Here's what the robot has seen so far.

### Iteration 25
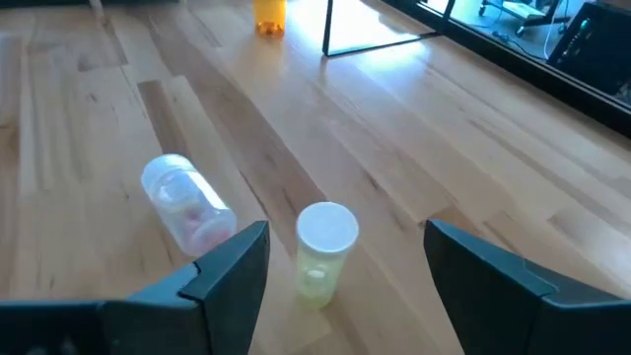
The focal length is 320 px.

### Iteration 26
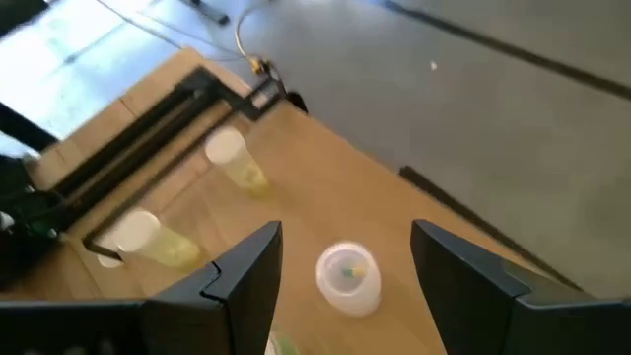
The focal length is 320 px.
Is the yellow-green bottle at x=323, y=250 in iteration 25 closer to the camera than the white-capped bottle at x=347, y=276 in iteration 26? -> Yes.
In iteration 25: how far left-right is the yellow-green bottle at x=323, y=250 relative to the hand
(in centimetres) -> left: 1.0
